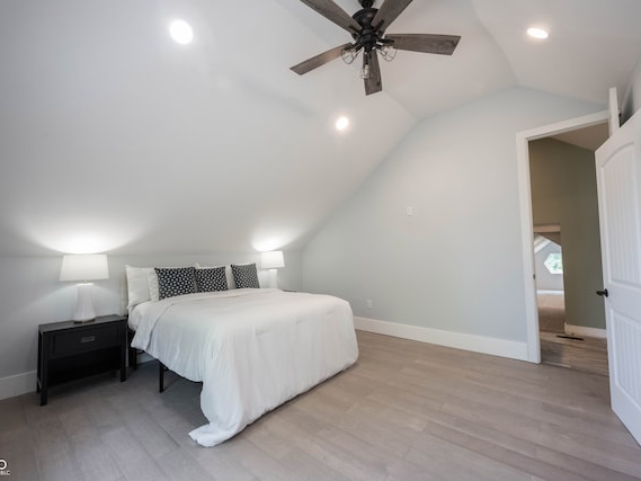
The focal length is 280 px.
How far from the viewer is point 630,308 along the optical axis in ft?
5.36

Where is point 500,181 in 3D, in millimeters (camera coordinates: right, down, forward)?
(1983, -641, 2993)

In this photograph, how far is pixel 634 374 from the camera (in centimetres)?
162

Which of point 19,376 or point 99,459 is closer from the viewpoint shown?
point 99,459

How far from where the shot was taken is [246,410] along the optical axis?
1920mm

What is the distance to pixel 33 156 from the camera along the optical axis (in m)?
2.07

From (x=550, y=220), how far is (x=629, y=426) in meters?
2.96

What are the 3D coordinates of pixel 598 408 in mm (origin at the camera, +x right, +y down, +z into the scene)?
(2024, 1218, 1942)

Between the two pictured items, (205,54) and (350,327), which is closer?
(205,54)

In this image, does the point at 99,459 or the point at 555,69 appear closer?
the point at 99,459

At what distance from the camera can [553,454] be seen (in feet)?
5.02

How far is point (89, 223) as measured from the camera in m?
2.73

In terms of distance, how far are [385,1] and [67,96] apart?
1.99m

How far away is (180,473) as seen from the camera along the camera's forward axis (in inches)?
61.5

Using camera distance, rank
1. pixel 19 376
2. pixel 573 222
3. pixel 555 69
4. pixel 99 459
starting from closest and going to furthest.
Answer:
pixel 99 459 → pixel 555 69 → pixel 19 376 → pixel 573 222

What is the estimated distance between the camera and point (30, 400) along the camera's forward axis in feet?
8.24

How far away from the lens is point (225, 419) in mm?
1837

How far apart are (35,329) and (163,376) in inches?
47.5

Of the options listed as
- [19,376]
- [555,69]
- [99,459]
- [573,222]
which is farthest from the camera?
[573,222]

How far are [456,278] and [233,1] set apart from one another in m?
3.29

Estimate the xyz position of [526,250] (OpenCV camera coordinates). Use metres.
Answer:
(2.12, 0.10, 2.78)

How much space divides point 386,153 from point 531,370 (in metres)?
3.01

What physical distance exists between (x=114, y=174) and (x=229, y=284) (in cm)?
198
